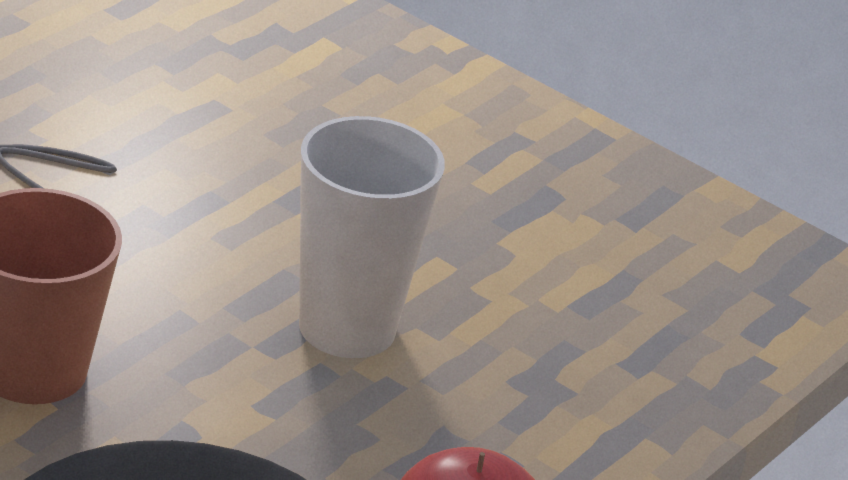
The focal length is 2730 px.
[request] Compared with the spot at x=611, y=71, is the cup at x=362, y=229 closer to the camera?
[reply] yep
[request] depth from camera for the spot at x=11, y=351
(in metres) Use a full sentence.
[reply] From the viewpoint of this photo, the spot at x=11, y=351 is 1.32 meters away.
[request] Let me check the distance from the spot at x=371, y=154 to the cup at x=362, y=229. (in metres) Use a full sentence.
[reply] The straight-line distance between the spot at x=371, y=154 and the cup at x=362, y=229 is 0.07 meters.
[request] Kindly provide the distance between the spot at x=317, y=144 and the spot at x=348, y=121. (in metres) Use a full sentence.
[reply] A string stretched from the spot at x=317, y=144 to the spot at x=348, y=121 would measure 0.02 meters.
